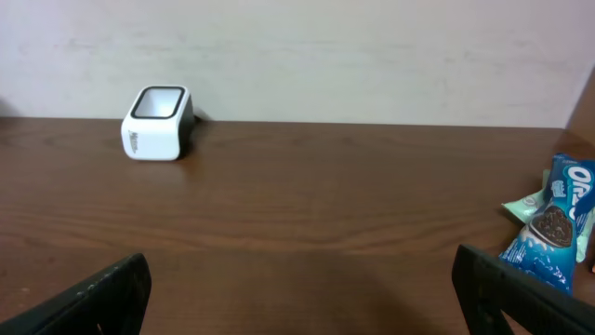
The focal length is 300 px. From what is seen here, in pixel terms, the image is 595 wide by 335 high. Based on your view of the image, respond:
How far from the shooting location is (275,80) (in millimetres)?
579

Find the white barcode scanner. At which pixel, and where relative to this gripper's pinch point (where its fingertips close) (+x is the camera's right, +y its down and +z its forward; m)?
(156, 123), offset (-0.207, -0.099, 0.356)

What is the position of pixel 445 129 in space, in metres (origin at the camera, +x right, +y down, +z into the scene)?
(0.298, -0.072, 0.593)

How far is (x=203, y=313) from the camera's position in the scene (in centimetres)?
25.9

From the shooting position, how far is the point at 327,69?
1.855 feet

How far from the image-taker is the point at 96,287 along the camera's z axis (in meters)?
0.07

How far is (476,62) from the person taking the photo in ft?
1.81

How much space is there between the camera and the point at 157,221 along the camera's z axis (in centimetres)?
35.8

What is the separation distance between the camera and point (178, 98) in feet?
1.63

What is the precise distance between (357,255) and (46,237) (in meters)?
0.34

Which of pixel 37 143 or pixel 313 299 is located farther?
pixel 37 143

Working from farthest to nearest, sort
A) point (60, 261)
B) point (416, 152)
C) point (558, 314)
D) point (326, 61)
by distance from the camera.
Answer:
point (326, 61), point (416, 152), point (60, 261), point (558, 314)

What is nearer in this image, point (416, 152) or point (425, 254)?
point (425, 254)

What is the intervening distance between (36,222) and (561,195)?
59.3 cm

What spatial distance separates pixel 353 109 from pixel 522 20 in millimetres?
320

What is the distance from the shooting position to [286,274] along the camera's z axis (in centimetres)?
29.6

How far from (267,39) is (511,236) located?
473 millimetres

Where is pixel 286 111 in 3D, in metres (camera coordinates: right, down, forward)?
(-0.016, -0.111, 0.611)
